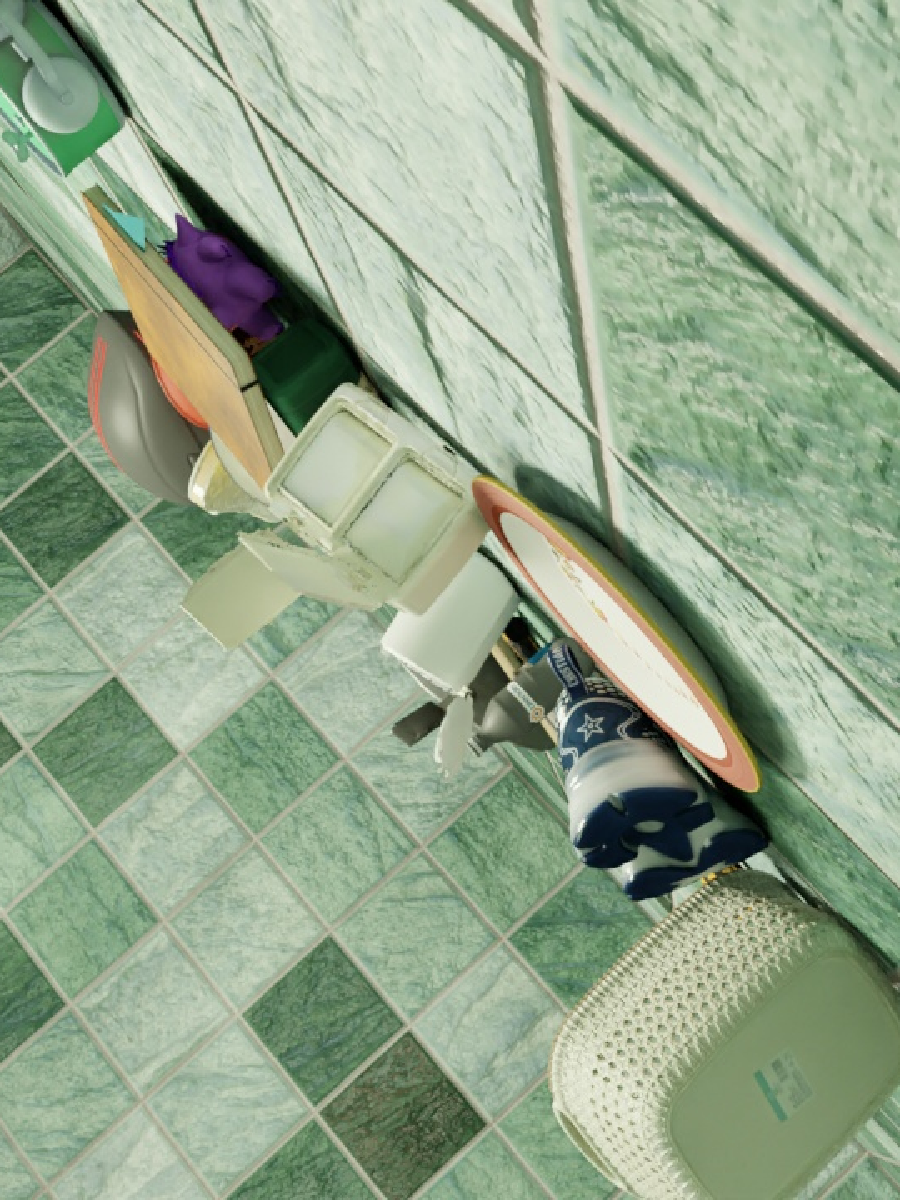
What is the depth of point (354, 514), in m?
0.877
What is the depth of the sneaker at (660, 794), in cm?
103.3
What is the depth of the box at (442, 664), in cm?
116.2
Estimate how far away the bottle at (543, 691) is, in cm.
110.8
